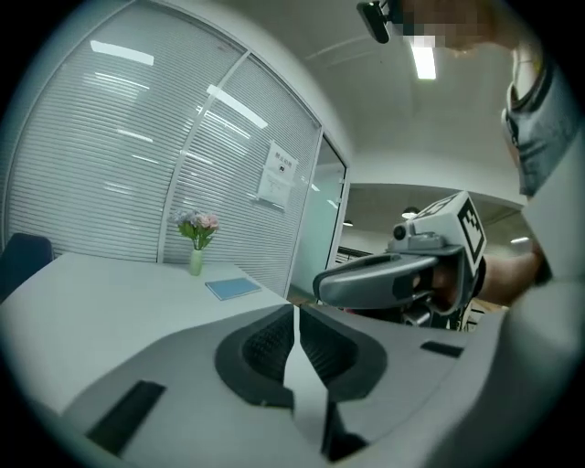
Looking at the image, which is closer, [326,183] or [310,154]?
[310,154]

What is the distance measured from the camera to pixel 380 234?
5202 mm

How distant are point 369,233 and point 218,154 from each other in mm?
6115

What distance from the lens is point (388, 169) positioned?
1.784 m

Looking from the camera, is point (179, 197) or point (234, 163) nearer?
point (179, 197)

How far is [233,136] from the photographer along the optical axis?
73.4 centimetres

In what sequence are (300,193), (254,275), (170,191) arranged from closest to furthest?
(170,191), (254,275), (300,193)

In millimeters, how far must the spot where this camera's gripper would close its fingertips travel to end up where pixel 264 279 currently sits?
1104

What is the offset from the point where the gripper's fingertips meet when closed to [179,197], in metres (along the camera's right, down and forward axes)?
(-0.618, -0.253, 0.485)

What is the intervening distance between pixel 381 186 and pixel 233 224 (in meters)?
2.179

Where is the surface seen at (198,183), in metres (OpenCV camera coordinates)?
(-0.536, -0.294, 0.657)

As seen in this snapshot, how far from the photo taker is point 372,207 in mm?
5128

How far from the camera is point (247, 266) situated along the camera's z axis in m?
0.985

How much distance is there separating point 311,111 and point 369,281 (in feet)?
5.657

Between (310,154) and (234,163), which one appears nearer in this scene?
(234,163)

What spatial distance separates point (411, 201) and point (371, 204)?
1551mm

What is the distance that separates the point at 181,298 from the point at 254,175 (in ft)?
2.784

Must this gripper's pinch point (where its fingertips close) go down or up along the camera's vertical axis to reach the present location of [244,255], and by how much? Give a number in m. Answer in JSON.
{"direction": "down", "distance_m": 0.095}

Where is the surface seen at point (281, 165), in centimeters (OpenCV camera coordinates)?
(-9.7, -57.3, 105.7)

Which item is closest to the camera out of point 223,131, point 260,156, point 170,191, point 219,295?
point 219,295

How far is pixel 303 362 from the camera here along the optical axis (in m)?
0.254

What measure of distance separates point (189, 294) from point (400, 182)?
99.60 inches

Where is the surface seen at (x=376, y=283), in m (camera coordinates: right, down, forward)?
(0.058, 0.034, 0.084)

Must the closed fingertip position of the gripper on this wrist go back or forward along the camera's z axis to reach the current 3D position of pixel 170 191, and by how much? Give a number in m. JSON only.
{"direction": "forward", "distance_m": 0.431}

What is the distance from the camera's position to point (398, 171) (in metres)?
1.685

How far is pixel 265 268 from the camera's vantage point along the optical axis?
44.24 inches

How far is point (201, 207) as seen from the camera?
69.5 cm
